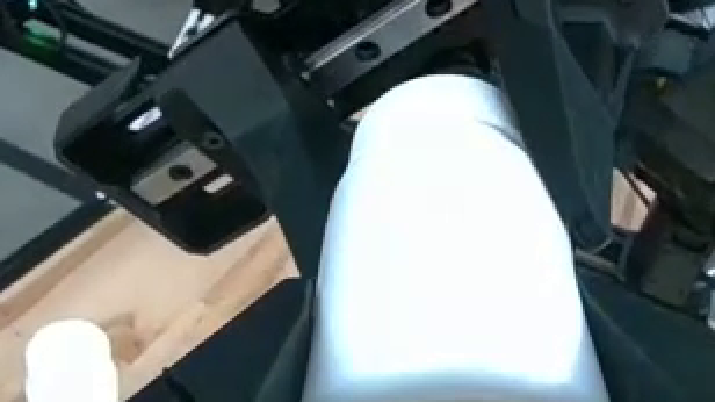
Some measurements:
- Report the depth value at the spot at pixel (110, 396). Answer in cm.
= 36.6
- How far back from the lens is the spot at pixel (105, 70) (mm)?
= 667
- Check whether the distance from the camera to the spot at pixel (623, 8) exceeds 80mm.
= yes
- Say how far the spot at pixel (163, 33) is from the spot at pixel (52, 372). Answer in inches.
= 98.3
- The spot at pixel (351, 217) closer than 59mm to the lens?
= no
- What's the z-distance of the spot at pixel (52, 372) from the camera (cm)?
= 34.3
